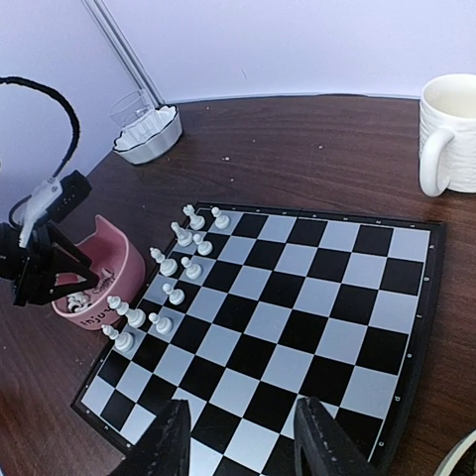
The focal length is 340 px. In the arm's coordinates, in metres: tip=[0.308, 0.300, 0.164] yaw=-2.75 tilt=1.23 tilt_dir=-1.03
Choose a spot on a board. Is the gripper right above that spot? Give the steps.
Board: pixel (309, 302)
Spot straight below the gripper: (331, 458)
Offset right in the picture ≈ 0.003 m
Offset up in the picture ≈ 0.121 m
Picture right, in the arm's axes = (cos(yaw), sin(yaw)) = (cos(-2.75), sin(-2.75)) = (-0.924, -0.382)
Picture up, in the arm's axes = (-sin(yaw), cos(yaw)) = (0.382, -0.924)
Move = offset right × picture right + offset up × picture up = 0.003 × (-0.924, -0.382) + 0.121 × (0.382, -0.924) = (0.043, -0.113) m
New position = tip + move = (0.308, 0.300) + (0.043, -0.113) = (0.351, 0.187) m
Length of the move = √(0.043² + (-0.113)²) = 0.121 m
Lined up (within 0.02 m)? 0.121 ≥ 0.02, so no
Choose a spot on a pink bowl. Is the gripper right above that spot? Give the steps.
Pink bowl: pixel (111, 253)
Spot straight below the gripper: (331, 458)
Offset right in the picture ≈ -0.238 m
Offset up in the picture ≈ 0.260 m
Picture right, in the arm's axes = (cos(yaw), sin(yaw)) = (cos(-2.75), sin(-2.75)) = (-0.924, -0.382)
Picture up, in the arm's axes = (-sin(yaw), cos(yaw)) = (0.382, -0.924)
Move = offset right × picture right + offset up × picture up = -0.238 × (-0.924, -0.382) + 0.260 × (0.382, -0.924) = (0.319, -0.149) m
New position = tip + move = (0.308, 0.300) + (0.319, -0.149) = (0.627, 0.151) m
Length of the move = √(0.319² + (-0.149)²) = 0.352 m
Lined up (within 0.02 m)? 0.352 ≥ 0.02, so no
